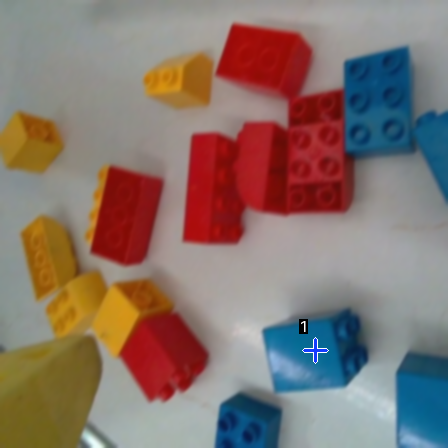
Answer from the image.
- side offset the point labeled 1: right 1.7 centimetres
